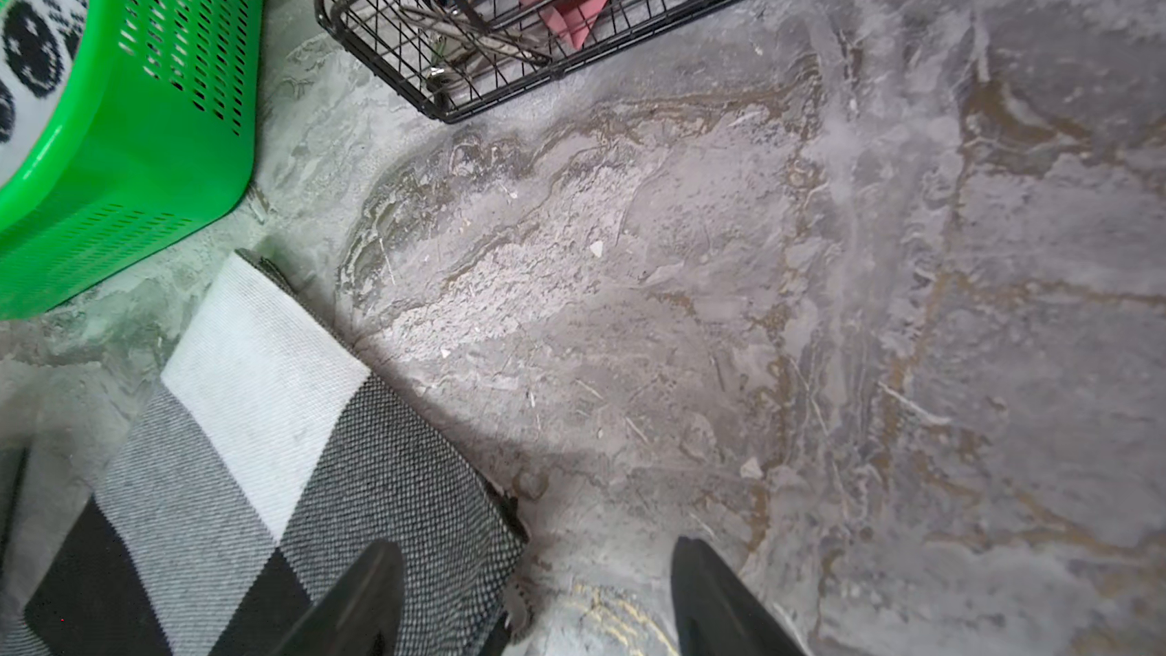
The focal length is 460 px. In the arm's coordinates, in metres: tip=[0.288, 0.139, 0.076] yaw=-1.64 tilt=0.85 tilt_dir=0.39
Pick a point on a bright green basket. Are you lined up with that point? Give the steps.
Bright green basket: at (134, 170)
Spot straight below the gripper: (638, 519)
Gap right in the picture ≈ -0.234 m
Gap up in the picture ≈ 0.146 m
Picture right, in the arm's axes = (cos(yaw), sin(yaw)) = (cos(-1.64), sin(-1.64)) = (-0.069, -0.998)
Picture up, in the arm's axes = (-sin(yaw), cos(yaw)) = (0.998, -0.069)
Move = gap right · picture right + gap up · picture up = -0.234 · (-0.069, -0.998) + 0.146 · (0.998, -0.069) = (0.162, 0.223) m
Target = tip + move = (0.288, 0.139) + (0.162, 0.223) = (0.450, 0.362) m
Distance to move = √(0.162² + 0.223²) = 0.276 m
Lined up (within 0.02 m)? 0.276 ≥ 0.02, so no
